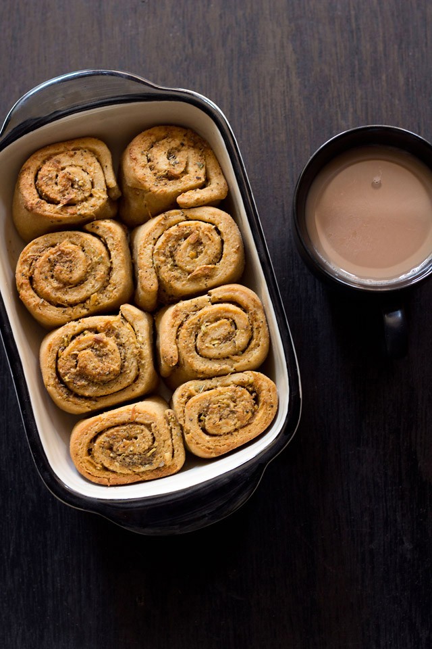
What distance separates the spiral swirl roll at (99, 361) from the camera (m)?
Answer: 0.540
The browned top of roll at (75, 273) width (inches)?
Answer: 2.7
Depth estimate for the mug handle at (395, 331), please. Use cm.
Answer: 53.9
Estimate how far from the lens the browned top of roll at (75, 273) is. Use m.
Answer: 0.546
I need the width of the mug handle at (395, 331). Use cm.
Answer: 1.3
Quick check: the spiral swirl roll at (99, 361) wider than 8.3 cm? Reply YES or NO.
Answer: NO.
